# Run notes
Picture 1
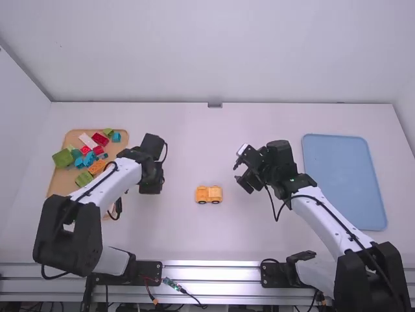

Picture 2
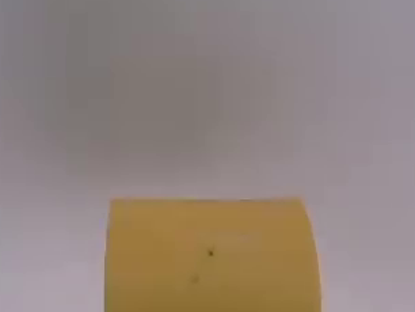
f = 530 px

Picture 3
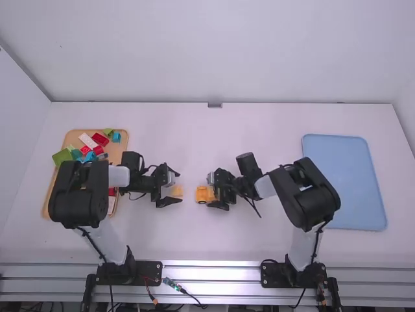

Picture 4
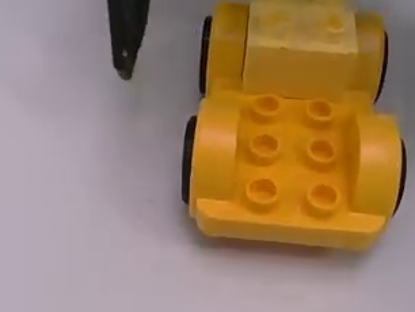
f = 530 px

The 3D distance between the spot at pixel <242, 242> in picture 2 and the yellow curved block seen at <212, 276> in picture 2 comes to 8 mm.
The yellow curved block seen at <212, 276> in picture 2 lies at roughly 77 mm from the camera.
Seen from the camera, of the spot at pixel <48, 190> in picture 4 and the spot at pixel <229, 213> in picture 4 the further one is the spot at pixel <48, 190> in picture 4.
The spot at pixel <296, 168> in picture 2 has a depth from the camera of 164 mm.
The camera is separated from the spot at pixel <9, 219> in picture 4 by 163 mm.
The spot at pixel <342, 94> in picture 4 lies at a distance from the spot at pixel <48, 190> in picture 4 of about 98 mm.
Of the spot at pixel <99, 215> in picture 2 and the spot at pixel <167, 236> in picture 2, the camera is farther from the spot at pixel <99, 215> in picture 2.
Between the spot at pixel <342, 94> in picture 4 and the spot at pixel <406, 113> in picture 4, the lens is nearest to the spot at pixel <342, 94> in picture 4.
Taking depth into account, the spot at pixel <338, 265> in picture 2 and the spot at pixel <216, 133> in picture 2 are 64 mm apart.
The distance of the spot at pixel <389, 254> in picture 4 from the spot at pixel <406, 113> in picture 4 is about 61 mm.
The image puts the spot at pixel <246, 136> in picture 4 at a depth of 158 mm.
